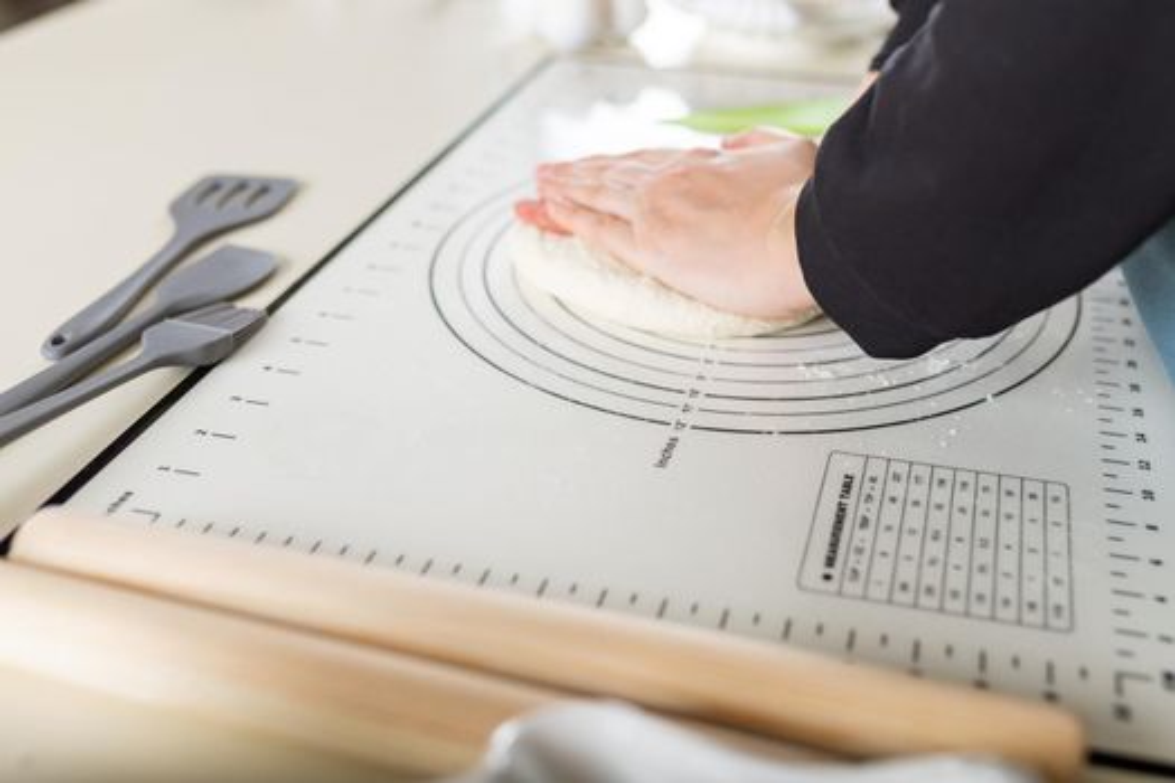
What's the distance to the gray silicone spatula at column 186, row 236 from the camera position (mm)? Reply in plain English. The gray silicone spatula at column 186, row 236 sits about 1007 mm away.
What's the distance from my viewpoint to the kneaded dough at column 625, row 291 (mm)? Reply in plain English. It's roughly 926 mm from the lens.
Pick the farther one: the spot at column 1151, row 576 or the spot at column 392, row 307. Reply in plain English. That would be the spot at column 392, row 307.
